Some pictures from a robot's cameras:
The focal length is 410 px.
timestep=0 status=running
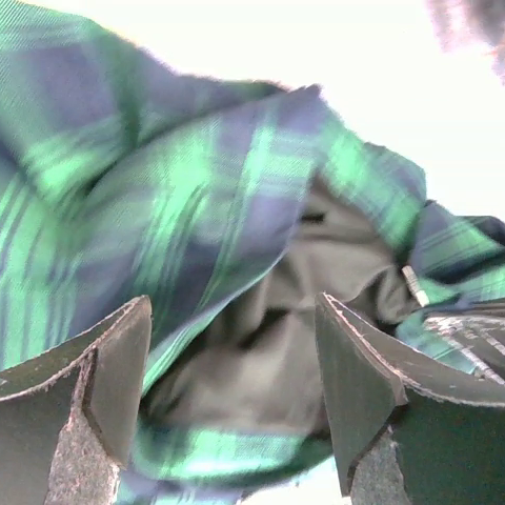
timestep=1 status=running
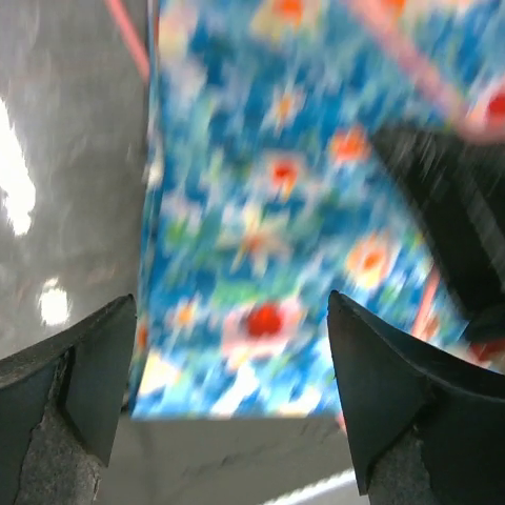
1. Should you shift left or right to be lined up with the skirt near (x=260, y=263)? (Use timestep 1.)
right
